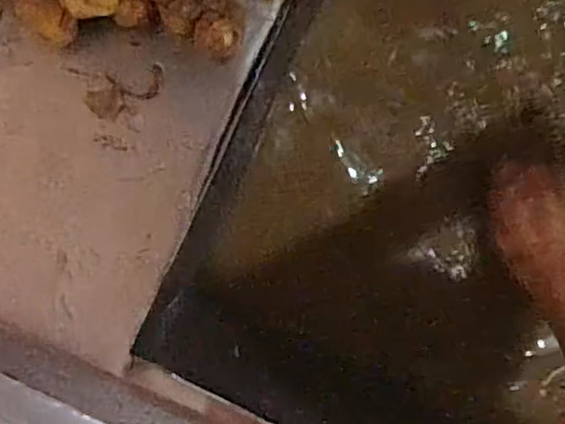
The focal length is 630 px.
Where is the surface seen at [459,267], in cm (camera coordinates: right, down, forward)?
(13.7, 4.3, 49.5)

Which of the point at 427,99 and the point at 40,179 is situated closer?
the point at 40,179

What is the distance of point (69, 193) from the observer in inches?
11.60

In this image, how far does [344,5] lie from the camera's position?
0.478 meters

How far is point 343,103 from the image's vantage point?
19.24 inches

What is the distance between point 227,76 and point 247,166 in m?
0.178

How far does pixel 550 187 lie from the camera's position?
1.582 feet

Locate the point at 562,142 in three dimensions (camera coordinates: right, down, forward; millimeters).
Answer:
(213, -53, 486)

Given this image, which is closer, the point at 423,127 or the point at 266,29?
the point at 266,29

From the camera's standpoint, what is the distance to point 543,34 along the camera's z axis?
0.480m

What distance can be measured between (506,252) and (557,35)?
0.555ft

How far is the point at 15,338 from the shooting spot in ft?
0.958

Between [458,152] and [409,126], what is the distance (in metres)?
0.043

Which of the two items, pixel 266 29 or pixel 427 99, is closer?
pixel 266 29

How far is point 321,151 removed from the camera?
490 mm

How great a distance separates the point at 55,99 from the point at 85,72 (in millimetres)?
19

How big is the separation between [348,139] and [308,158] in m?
0.035

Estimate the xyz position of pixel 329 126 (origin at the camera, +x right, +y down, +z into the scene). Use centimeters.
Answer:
(3.7, -6.6, 49.0)

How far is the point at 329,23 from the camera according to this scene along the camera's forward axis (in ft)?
1.571

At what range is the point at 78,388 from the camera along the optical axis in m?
0.291
